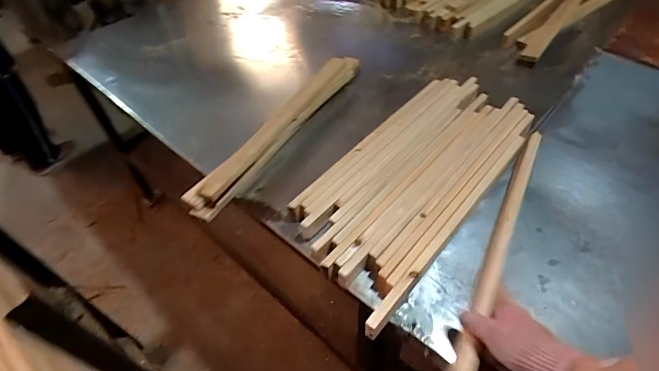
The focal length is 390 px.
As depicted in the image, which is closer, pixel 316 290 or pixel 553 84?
pixel 553 84

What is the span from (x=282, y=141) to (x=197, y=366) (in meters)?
0.82

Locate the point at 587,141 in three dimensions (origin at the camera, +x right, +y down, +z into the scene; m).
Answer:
(0.525, -0.088, 0.802)

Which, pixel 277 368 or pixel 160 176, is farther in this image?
pixel 160 176

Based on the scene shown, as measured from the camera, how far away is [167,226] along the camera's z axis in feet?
5.07

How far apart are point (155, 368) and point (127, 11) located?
199.6 centimetres

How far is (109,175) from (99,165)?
0.06m

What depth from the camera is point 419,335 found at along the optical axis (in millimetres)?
569

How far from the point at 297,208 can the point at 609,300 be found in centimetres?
49.6

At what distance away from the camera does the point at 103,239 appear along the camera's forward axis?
1.55 metres

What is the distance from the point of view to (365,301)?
0.61m

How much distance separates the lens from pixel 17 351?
497mm

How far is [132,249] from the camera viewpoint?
1552 millimetres

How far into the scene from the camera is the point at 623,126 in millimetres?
815

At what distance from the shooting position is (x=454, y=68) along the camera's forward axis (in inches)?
40.36

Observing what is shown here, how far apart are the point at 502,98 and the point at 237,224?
843 mm

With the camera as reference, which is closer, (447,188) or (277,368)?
(447,188)

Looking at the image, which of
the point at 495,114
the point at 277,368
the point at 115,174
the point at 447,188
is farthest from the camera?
the point at 115,174

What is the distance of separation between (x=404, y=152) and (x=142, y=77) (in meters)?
0.94

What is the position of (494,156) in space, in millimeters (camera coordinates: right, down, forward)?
(296, -53, 708)

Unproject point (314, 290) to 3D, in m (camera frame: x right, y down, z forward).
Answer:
(-0.052, 0.367, 1.382)

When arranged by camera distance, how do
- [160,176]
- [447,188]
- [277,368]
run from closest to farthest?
[447,188]
[277,368]
[160,176]

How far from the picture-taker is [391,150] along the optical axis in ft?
2.44
